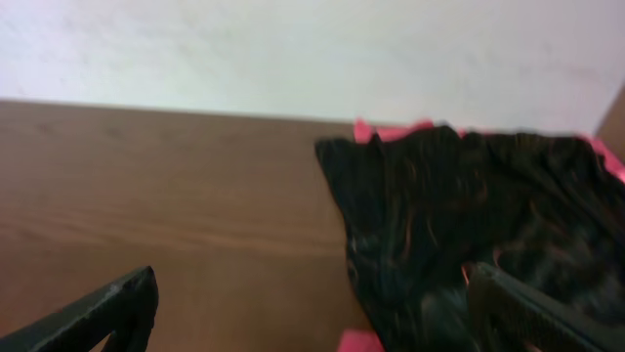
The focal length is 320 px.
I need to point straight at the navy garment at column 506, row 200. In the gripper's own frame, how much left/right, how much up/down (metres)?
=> right: 0.245m, down: 0.122m
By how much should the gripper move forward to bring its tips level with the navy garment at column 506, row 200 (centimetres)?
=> 27.5cm
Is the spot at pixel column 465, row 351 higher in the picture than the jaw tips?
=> no
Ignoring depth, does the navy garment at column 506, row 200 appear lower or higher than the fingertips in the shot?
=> higher
